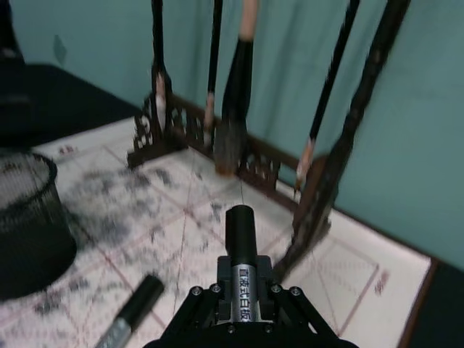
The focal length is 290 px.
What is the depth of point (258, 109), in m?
0.407
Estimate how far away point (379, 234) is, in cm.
33.8
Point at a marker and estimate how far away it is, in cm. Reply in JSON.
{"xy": [132, 316], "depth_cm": 22.0}
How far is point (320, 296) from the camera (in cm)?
26.5
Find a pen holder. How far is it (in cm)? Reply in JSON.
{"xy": [28, 233], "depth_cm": 21.1}
